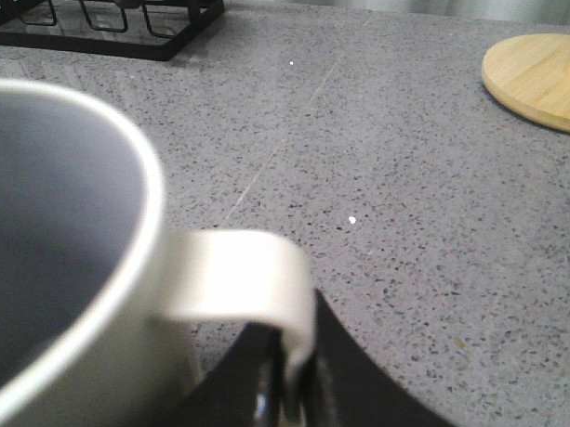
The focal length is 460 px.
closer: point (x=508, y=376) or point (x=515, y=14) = Point (x=508, y=376).
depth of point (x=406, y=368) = 174 mm.
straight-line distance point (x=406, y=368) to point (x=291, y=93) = 223 mm.
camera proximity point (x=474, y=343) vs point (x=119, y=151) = Point (x=119, y=151).
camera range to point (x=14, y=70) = 383 mm.
